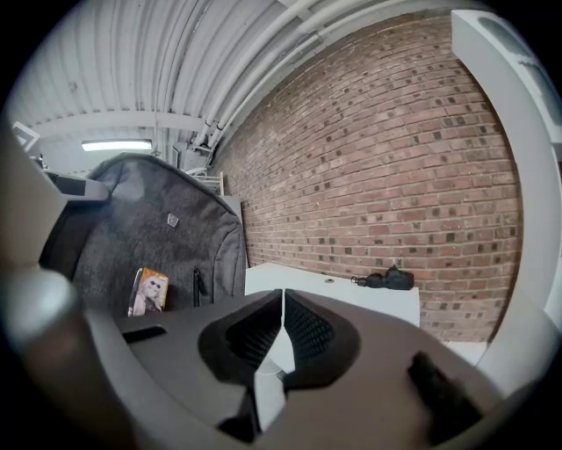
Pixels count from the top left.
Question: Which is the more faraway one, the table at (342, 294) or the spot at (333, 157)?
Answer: the spot at (333, 157)

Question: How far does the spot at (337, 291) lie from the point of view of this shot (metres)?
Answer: about 0.620 metres

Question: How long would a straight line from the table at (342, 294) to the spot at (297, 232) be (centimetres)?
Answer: about 55.3 centimetres

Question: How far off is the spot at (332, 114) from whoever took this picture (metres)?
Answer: about 0.686 metres

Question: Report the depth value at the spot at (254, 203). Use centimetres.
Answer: about 141.0 centimetres

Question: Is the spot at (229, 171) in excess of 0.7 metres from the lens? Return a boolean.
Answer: true

